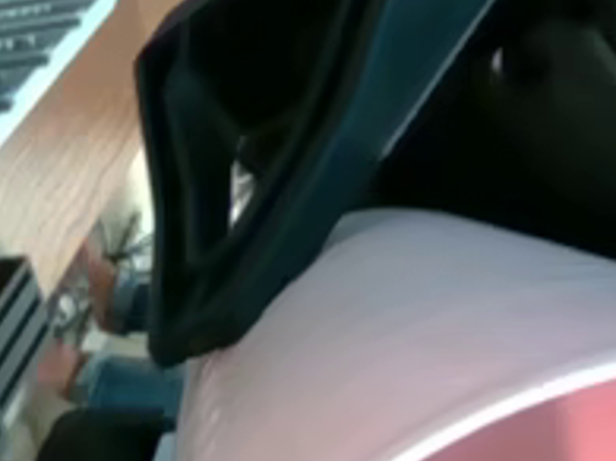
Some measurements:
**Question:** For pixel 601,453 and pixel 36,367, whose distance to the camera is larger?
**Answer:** Pixel 36,367.

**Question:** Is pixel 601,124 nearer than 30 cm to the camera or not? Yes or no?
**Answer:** Yes.

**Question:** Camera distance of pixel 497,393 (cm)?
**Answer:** 7.4 cm.

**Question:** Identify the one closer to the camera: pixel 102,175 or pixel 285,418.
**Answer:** Pixel 285,418.

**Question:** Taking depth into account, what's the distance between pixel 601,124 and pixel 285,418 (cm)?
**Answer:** 9.7 cm.

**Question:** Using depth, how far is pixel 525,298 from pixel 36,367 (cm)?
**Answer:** 57.4 cm.

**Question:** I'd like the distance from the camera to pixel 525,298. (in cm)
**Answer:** 9.2 cm.

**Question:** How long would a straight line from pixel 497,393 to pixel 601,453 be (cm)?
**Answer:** 6.5 cm.

